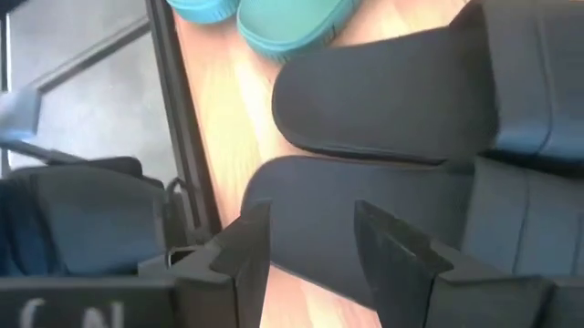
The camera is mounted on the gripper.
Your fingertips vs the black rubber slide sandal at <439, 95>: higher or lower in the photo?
Lower.

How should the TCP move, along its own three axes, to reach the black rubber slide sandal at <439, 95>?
Right by 3.0 in, up by 1.3 in and forward by 3.1 in.

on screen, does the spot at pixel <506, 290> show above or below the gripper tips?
Below.

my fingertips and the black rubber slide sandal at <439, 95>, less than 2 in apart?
No.

